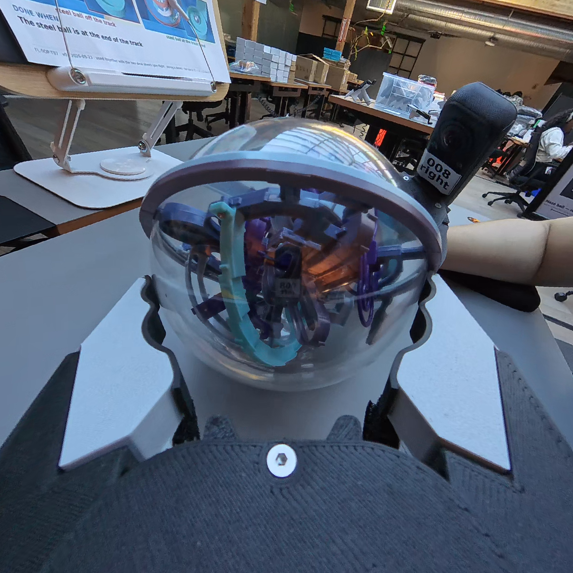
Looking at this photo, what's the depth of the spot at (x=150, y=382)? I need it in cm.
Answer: roughly 7.1 cm
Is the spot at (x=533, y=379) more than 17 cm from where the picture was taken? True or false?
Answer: true
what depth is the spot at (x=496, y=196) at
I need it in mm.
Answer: roughly 4066 mm
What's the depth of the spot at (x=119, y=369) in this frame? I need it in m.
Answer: roughly 0.074 m
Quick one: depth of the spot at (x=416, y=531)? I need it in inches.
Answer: roughly 1.6 in
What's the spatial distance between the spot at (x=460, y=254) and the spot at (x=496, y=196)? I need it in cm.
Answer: roughly 510.6 cm
